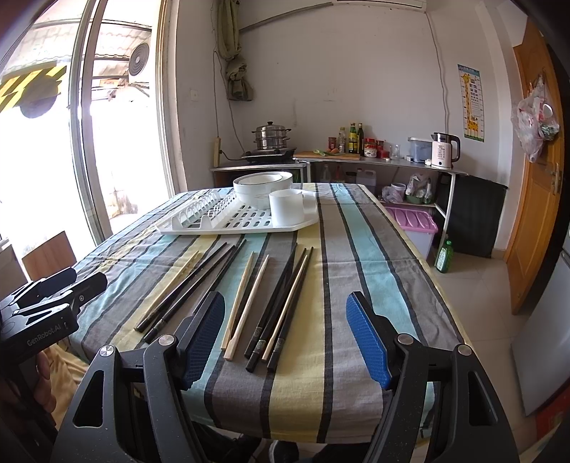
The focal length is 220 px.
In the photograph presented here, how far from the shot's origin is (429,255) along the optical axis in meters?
1.41

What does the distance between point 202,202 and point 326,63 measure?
5.335ft

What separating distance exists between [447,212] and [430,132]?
70.1 centimetres

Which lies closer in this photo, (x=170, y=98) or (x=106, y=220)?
(x=106, y=220)

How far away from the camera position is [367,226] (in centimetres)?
44.5

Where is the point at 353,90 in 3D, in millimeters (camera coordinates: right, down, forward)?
(553, -1154, 1469)

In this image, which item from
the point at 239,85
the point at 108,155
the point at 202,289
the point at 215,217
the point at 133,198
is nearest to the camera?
the point at 202,289

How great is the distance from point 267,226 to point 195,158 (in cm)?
125.6

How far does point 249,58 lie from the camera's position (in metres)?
1.54

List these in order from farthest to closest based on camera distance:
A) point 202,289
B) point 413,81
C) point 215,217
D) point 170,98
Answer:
point 413,81
point 170,98
point 215,217
point 202,289

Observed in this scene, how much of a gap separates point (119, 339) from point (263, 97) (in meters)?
2.01

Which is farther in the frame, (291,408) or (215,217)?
(215,217)

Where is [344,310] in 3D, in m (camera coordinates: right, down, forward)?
(0.070, 0.092, 0.240)

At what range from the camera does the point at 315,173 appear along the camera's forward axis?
1.63m

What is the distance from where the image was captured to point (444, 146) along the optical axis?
3.435ft

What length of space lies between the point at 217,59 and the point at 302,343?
202.6 cm

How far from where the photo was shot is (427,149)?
1278 millimetres

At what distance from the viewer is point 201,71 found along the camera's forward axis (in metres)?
1.25

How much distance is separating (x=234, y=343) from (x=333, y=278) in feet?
0.53

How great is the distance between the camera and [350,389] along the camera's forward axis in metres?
0.15

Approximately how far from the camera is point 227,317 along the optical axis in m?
0.24

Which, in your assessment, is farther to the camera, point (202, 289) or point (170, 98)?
point (170, 98)

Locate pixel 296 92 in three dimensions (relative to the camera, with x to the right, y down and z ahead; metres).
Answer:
(0.096, -1.187, 1.619)
